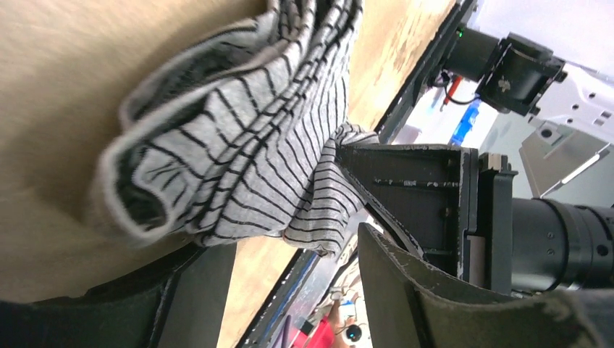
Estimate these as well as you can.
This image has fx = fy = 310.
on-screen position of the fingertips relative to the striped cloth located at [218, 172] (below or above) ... Below.
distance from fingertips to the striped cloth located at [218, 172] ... 2.5 in.
